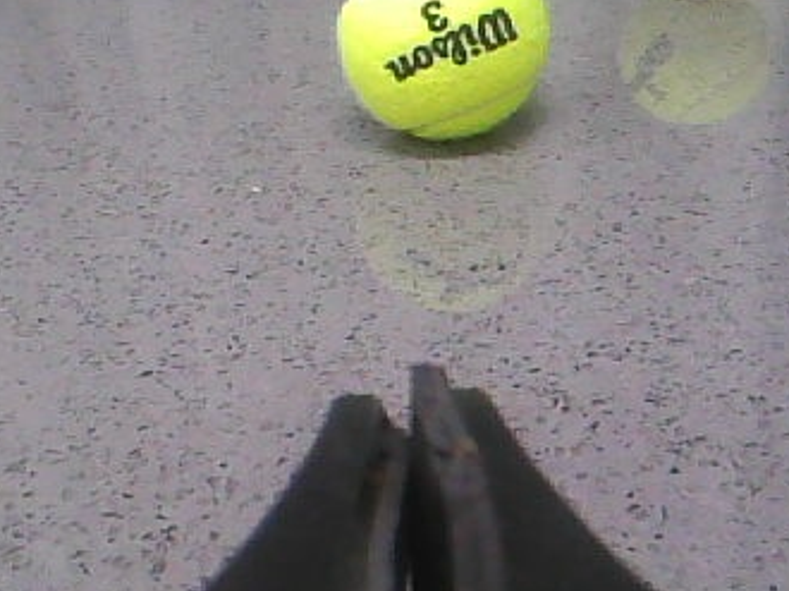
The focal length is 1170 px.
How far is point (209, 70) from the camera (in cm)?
44.9
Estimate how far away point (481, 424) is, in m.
0.102
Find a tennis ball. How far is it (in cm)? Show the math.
Pixel: (441, 17)
Edge pixels: (348, 1), (541, 65)
Size in the image = √((541 - 348)² + (65 - 1)²) = 203 px
True size ≈ 6.0 cm
Distance = focal length · true size / size in the image = 1170 · 6.0 / 203 = 34.6 cm
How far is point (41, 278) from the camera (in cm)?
30.9
